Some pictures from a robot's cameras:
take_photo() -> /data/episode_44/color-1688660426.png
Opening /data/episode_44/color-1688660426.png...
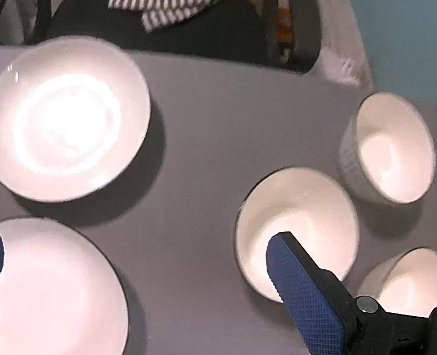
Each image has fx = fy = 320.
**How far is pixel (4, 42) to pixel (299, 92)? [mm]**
About 1062 mm, straight-line.

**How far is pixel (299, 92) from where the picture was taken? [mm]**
I'd estimate 368 mm.

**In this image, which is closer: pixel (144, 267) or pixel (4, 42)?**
Pixel (144, 267) is closer to the camera.

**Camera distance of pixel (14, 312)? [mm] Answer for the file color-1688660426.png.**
About 239 mm.

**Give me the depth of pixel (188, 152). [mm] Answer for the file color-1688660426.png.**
Maybe 326 mm.

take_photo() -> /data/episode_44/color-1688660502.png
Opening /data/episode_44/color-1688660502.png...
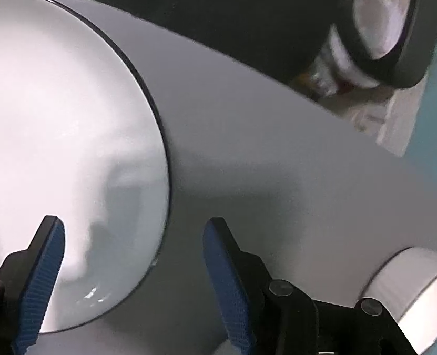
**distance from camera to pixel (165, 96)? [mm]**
Its depth is about 165 mm.

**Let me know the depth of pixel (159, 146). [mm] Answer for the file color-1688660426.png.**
It's 322 mm away.

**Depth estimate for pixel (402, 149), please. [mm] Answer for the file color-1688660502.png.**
578 mm or so.

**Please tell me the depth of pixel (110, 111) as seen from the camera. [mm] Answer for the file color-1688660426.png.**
Pixel (110, 111) sits about 305 mm away.

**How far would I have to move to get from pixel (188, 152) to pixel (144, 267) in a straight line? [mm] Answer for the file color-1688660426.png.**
Approximately 122 mm.

